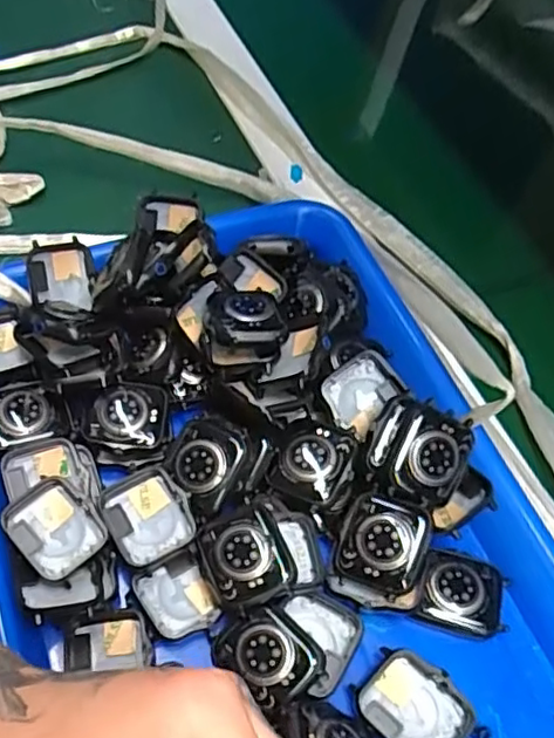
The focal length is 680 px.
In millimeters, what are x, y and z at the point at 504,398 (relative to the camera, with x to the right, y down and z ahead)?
(101, 17, 332)

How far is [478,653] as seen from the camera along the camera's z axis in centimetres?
30.7

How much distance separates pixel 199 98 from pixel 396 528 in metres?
0.379

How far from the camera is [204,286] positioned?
1.184 feet

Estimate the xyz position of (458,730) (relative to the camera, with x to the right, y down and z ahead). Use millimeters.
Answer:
(75, 154, 284)

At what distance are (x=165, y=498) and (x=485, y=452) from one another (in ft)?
0.501

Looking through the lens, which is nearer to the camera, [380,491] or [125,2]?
[380,491]

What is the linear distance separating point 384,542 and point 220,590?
0.077m

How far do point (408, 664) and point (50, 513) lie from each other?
173 mm

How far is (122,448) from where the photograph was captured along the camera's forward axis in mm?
325

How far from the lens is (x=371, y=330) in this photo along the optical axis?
392mm

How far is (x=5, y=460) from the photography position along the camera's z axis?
0.302 metres

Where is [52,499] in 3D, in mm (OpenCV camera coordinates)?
(-104, 62, 296)

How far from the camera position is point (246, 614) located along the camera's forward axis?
0.285 m

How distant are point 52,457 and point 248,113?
30.8cm

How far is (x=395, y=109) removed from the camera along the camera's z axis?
1127 millimetres

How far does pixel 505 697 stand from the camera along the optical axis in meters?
0.300

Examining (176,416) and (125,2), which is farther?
(125,2)

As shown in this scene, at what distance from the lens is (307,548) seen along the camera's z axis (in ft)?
1.028

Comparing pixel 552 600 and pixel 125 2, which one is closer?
pixel 552 600

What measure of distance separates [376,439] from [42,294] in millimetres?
193
